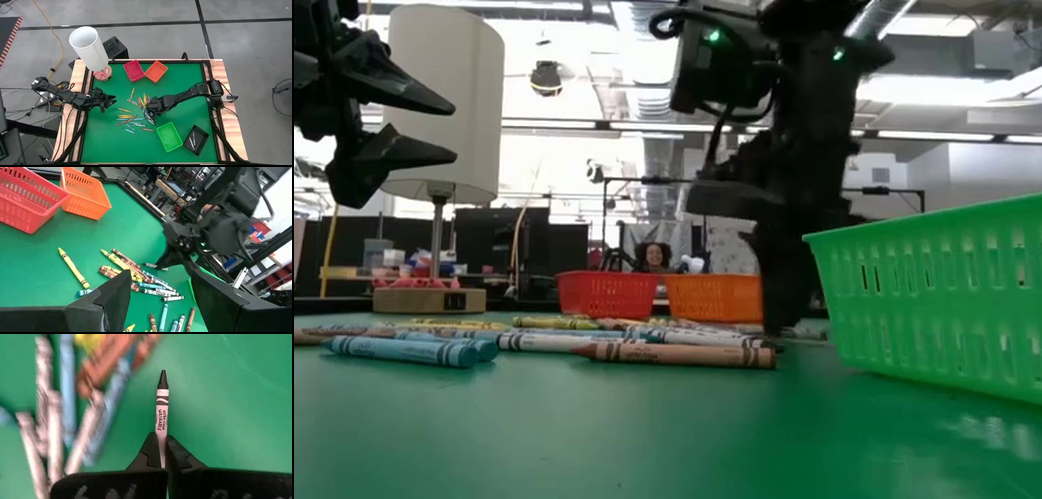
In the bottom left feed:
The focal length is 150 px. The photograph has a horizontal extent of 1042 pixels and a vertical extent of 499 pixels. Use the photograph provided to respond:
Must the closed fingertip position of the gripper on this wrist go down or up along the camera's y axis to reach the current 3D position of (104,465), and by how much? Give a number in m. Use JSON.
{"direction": "down", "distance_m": 0.025}

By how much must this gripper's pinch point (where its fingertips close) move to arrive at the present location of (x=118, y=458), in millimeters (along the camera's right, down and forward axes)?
(-36, 18, 23)

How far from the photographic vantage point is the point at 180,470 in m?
0.065

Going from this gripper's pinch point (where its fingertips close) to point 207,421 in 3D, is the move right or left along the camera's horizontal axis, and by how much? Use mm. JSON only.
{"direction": "right", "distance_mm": 43}

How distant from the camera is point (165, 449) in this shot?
0.091 meters

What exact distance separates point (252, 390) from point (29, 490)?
21.7 cm

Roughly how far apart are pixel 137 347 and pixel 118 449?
0.087 m

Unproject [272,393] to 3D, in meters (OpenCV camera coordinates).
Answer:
(0.107, -0.020, 0.125)

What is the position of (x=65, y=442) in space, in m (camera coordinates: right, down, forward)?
(-0.070, 0.022, 0.126)

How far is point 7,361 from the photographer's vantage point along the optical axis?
0.124 metres

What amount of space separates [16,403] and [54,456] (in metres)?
0.057

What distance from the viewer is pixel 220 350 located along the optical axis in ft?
0.407

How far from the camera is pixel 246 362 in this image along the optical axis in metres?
0.124

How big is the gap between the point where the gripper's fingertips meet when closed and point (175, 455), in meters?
0.034

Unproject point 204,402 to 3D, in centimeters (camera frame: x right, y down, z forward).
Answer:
(5.0, -1.2, 12.9)

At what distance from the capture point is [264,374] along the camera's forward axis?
124 millimetres

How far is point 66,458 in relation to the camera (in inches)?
5.07

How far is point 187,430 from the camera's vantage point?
13.1 centimetres

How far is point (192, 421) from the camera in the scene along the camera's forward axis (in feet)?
0.427

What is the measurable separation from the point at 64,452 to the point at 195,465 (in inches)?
4.42

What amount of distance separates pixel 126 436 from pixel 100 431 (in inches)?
0.88

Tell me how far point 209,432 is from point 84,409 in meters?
0.111
